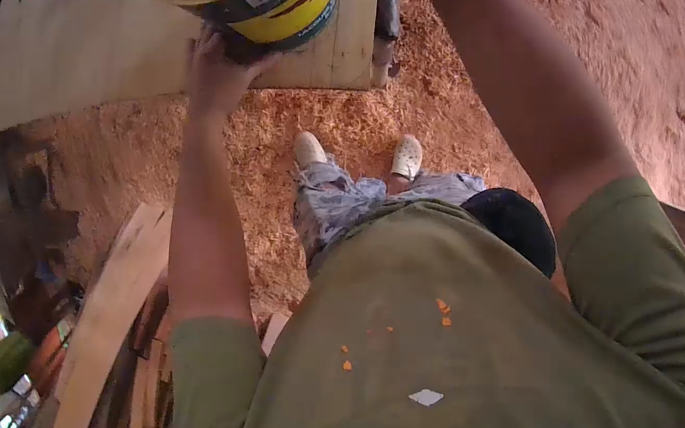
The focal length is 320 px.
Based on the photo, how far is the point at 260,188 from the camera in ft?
4.46

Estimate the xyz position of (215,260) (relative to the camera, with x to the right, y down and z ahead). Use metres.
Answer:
(-0.130, 0.046, 0.306)

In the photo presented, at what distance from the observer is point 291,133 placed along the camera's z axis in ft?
4.20

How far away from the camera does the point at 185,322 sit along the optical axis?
26.8 cm

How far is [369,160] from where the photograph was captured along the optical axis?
128.5cm

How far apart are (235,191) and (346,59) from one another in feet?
3.58

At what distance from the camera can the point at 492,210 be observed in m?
0.47

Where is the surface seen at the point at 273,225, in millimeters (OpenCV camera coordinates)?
(-305, 49, 1397)

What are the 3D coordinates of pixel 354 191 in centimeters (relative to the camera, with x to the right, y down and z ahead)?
(2.6, -4.9, 69.2)

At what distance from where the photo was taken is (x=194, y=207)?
324 millimetres

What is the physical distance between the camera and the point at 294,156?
4.272ft

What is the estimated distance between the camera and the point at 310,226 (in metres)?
0.60

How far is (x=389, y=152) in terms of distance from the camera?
1.26 meters
